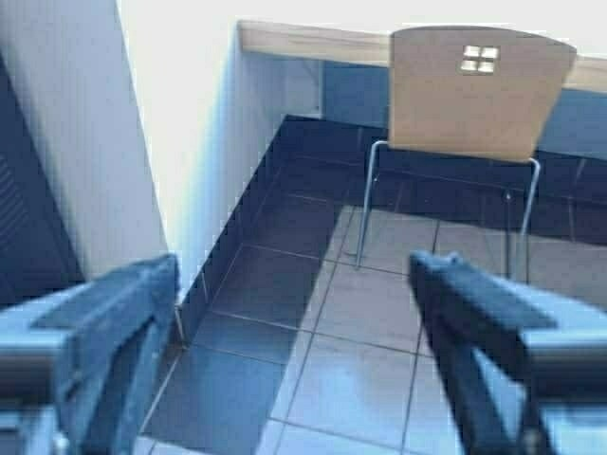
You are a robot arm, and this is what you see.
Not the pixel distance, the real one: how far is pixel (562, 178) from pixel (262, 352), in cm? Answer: I get 114.0 cm.
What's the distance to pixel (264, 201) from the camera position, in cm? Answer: Approximately 204.2 cm.
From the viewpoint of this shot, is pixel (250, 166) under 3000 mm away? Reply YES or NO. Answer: YES
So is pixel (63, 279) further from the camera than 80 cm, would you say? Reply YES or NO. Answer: YES
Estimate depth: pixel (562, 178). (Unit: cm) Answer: It's roughly 202.2 cm from the lens.
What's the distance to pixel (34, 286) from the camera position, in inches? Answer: The depth is 51.6 in.
